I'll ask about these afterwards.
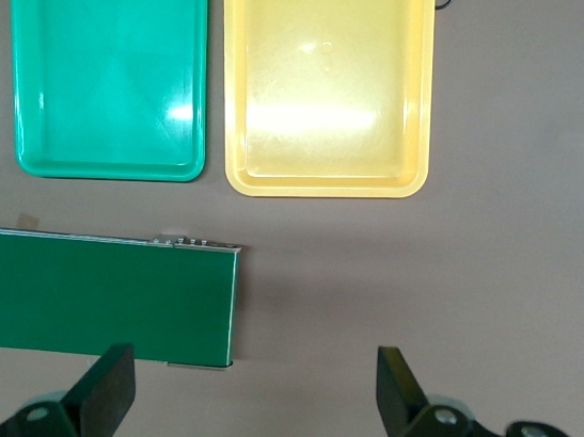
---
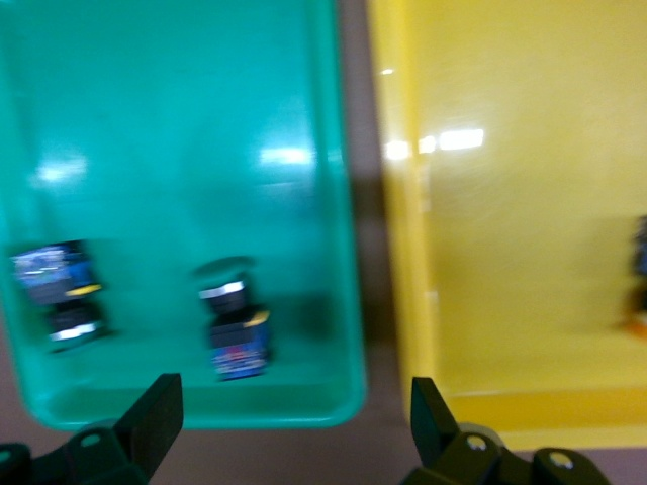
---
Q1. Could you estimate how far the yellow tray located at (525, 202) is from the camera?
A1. Approximately 25.0 cm.

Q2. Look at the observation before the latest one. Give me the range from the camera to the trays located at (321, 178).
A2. I'd say 56.4 cm.

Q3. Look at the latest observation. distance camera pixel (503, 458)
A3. 10.2 cm, roughly.

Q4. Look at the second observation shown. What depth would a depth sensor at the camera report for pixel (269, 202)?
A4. It's 26.8 cm away.

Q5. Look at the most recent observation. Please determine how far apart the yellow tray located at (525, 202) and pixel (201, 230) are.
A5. About 21.9 cm, straight-line.

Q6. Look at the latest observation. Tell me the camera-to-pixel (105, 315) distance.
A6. The camera is 29.8 cm from pixel (105, 315).

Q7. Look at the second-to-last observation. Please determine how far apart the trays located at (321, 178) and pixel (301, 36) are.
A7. ~19.1 cm

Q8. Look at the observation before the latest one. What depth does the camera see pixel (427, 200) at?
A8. Roughly 57.4 cm from the viewpoint.

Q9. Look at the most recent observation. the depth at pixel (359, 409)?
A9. About 26.7 cm from the camera.

